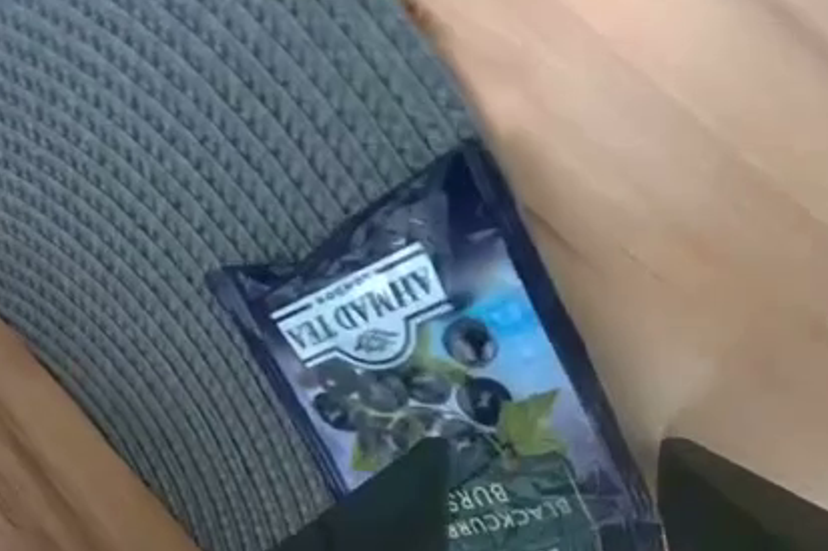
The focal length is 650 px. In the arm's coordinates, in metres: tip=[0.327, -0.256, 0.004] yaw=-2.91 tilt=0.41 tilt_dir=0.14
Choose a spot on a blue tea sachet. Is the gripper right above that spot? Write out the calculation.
Blue tea sachet: at (430, 371)
Where the gripper would land: (561, 464)
Offset right in the image ≈ -0.022 m
Offset up in the image ≈ 0.014 m
Image right, in the arm's axes = (cos(yaw), sin(yaw)) = (cos(-2.91), sin(-2.91)) = (-0.973, -0.230)
Image up, in the arm's axes = (-sin(yaw), cos(yaw)) = (0.230, -0.973)
Move = offset right * image right + offset up * image up = -0.022 * (-0.973, -0.230) + 0.014 * (0.230, -0.973) = (0.025, -0.009) m
New position = tip + move = (0.327, -0.256) + (0.025, -0.009) = (0.352, -0.265) m
Distance to move = sqrt(0.025^2 + (-0.009)^2) = 0.027 m
Lined up (within 0.02 m)? 0.027 >= 0.02, so no
